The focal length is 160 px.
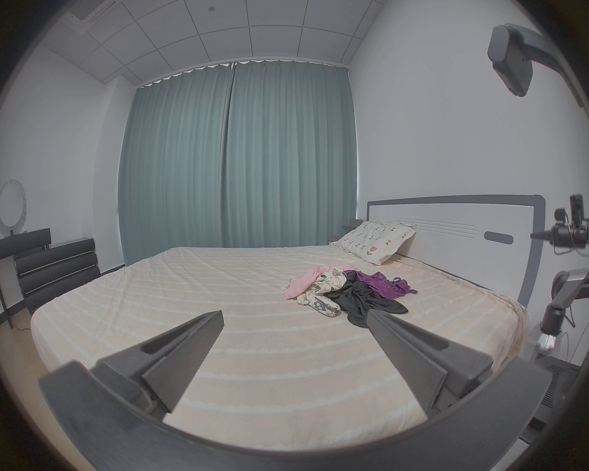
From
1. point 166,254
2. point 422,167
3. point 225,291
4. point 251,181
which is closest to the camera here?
point 225,291

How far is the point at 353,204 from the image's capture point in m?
1.899

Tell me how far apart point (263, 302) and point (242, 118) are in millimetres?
2012

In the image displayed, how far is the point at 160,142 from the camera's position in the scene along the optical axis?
4.935ft

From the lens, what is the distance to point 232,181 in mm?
1702

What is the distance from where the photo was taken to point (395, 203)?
1.147 metres

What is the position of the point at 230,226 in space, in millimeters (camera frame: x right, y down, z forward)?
(-729, -106, 1770)

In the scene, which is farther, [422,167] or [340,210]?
[340,210]

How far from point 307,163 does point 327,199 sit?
1.608 ft

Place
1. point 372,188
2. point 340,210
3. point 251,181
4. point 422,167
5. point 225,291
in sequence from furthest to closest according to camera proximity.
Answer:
point 340,210, point 251,181, point 372,188, point 422,167, point 225,291

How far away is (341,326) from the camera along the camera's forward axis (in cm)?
43.4

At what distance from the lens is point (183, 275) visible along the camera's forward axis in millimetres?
759

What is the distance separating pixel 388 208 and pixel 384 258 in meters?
0.526

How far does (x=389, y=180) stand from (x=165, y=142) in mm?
2600

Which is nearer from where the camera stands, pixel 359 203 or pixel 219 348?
pixel 219 348

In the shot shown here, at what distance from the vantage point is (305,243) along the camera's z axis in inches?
74.80

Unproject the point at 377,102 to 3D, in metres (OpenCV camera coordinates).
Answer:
(0.846, -1.346, 1.195)

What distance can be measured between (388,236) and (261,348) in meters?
1.038

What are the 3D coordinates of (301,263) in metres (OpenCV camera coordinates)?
(0.047, 0.183, 1.025)

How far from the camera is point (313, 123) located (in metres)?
1.690

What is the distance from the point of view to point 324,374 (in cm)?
27.4

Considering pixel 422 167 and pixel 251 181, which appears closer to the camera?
pixel 422 167

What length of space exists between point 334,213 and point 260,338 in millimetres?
1732
